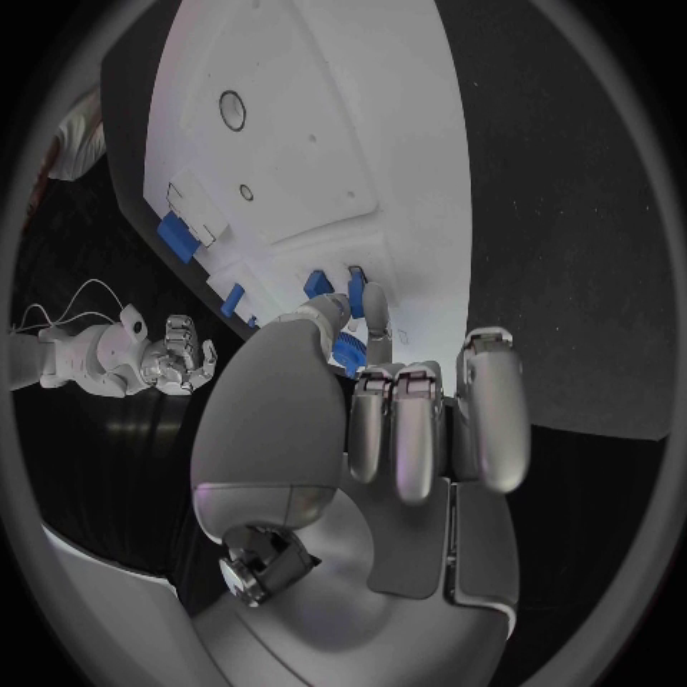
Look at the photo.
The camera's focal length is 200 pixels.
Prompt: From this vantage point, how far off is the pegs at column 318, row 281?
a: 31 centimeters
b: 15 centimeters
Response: b

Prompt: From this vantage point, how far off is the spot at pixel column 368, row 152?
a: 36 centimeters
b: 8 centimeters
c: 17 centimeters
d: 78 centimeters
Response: b

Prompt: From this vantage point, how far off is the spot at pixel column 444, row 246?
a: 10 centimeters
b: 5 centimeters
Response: a

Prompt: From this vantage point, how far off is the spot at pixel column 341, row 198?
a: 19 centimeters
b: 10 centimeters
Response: b

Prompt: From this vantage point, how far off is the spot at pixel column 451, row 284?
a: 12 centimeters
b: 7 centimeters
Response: a

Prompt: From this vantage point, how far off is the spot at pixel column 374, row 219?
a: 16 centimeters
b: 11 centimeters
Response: b

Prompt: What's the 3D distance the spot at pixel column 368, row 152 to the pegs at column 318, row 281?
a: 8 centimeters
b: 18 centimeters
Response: a

